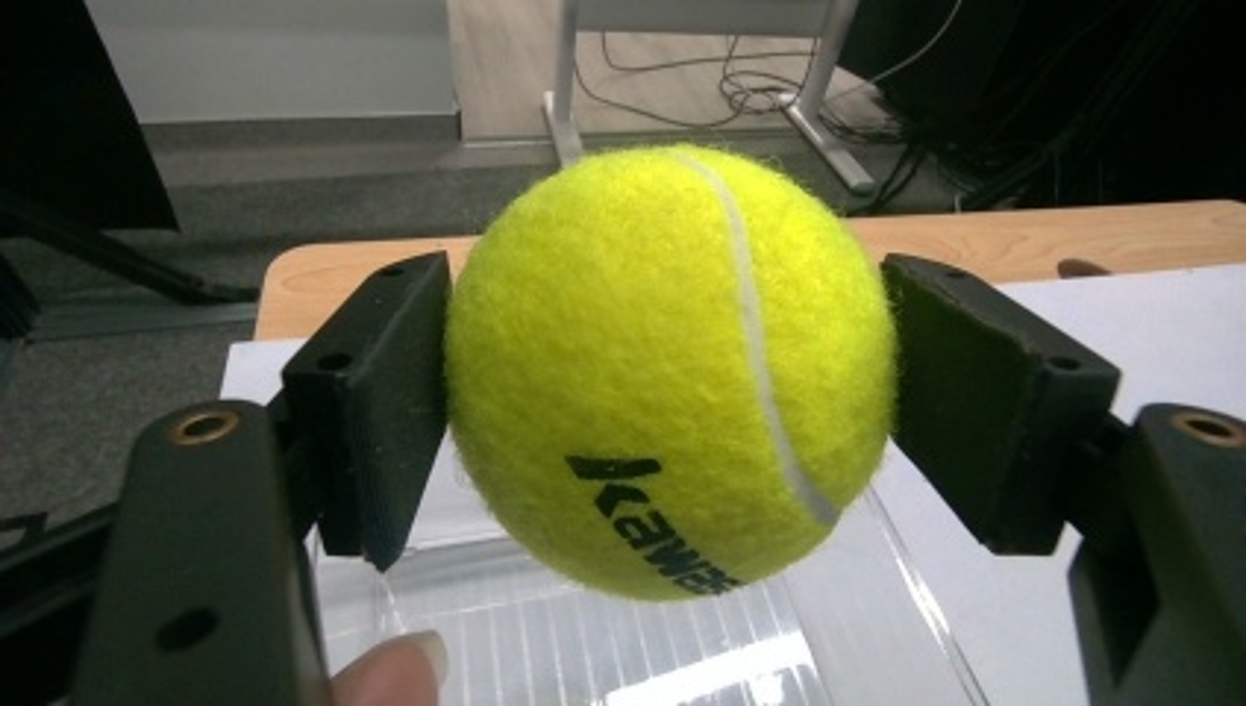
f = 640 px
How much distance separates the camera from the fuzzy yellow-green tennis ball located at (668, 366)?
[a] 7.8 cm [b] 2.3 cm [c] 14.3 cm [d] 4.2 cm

[a]

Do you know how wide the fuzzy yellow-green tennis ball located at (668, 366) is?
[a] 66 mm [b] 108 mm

[a]

